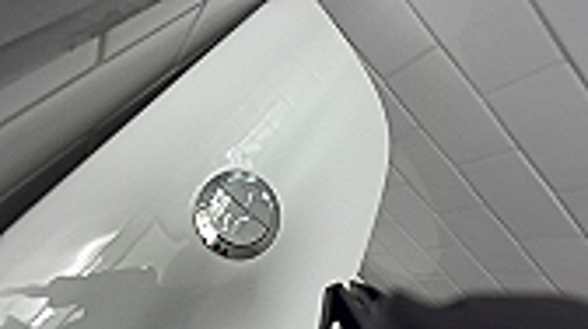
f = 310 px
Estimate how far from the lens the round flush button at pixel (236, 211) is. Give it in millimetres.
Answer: 211 millimetres.
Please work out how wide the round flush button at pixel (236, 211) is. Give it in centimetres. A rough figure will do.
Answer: It measures about 6 centimetres.
